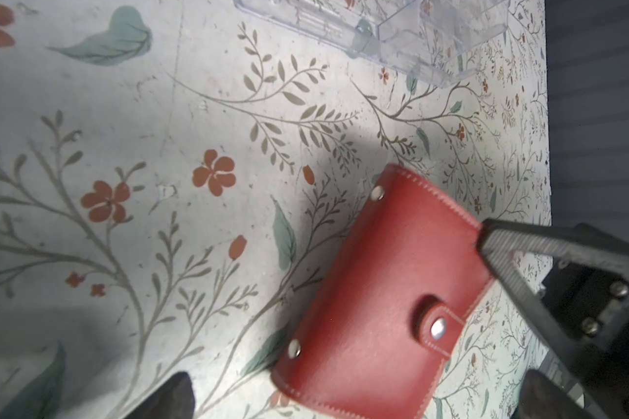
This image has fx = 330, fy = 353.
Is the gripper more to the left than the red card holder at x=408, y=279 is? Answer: Yep.
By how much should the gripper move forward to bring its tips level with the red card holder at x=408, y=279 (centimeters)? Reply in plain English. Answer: The gripper's remaining advance to be level with the red card holder at x=408, y=279 is 4.9 centimeters.
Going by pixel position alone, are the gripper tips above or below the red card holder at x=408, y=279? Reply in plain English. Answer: In the camera image, the gripper tips are below the red card holder at x=408, y=279.
